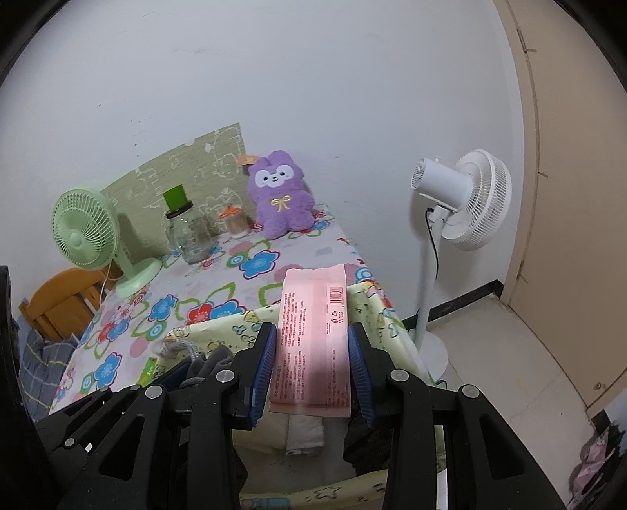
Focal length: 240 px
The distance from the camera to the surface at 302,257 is 45.0 cm.
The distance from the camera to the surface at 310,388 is 10.8 cm.
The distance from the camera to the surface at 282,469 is 15.7 cm.
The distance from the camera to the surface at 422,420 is 5.5 cm.
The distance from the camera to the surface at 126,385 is 26.6 cm.
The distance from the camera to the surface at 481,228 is 46.5 cm.
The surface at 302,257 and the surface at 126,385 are 39.1 cm apart.
